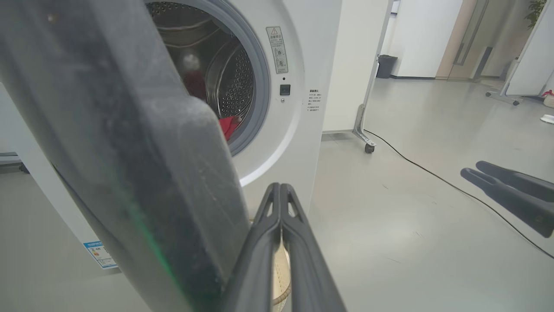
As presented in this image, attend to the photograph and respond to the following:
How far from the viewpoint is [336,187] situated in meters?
0.967

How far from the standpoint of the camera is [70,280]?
0.443m

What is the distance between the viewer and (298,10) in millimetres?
350

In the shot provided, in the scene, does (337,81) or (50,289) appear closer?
(50,289)

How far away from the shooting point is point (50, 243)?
491 millimetres

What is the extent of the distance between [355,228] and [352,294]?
0.255 metres

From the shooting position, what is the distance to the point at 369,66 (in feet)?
3.481

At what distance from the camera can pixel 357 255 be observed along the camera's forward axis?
0.696 metres

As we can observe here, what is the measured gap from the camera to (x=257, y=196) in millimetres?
529

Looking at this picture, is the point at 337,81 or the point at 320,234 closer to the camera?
the point at 320,234

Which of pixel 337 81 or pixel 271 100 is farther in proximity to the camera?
pixel 337 81

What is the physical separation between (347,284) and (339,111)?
34.44 inches

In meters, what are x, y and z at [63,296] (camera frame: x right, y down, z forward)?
(-0.454, 0.276, 0.417)

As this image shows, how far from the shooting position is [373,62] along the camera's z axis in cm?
105.0

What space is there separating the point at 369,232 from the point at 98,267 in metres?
0.827

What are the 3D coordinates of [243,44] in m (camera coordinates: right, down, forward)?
(-0.059, -0.213, 0.366)

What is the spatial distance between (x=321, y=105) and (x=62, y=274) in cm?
69.0
